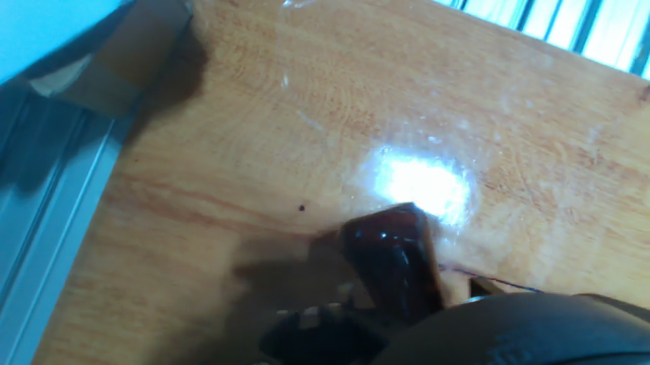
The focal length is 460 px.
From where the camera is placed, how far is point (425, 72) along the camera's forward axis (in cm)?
33.4

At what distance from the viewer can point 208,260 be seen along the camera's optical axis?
12.97 inches

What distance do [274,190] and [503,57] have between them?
19.1 centimetres

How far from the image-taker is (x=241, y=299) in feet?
1.072

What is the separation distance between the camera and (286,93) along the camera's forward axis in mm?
337

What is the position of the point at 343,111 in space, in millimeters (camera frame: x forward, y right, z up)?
(334, 9, 54)

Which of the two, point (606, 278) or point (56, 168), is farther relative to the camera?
point (56, 168)

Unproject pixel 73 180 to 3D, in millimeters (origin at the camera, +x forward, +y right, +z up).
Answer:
(338, -189, 3)

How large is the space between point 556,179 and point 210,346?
27.0cm

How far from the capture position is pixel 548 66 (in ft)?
1.085

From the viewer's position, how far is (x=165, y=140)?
0.337 m

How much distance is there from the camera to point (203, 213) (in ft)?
1.090

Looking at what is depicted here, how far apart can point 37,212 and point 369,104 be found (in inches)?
10.06

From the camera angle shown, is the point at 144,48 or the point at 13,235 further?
the point at 13,235

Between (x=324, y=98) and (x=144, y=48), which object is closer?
(x=144, y=48)

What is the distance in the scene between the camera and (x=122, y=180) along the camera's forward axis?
1.103ft

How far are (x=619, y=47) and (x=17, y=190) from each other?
45.1cm

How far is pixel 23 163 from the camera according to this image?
34.2 cm

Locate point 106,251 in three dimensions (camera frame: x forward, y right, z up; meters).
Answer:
(0.333, -0.163, -0.049)

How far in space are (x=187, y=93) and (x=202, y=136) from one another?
0.034 meters

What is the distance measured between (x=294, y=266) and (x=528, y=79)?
0.215 meters
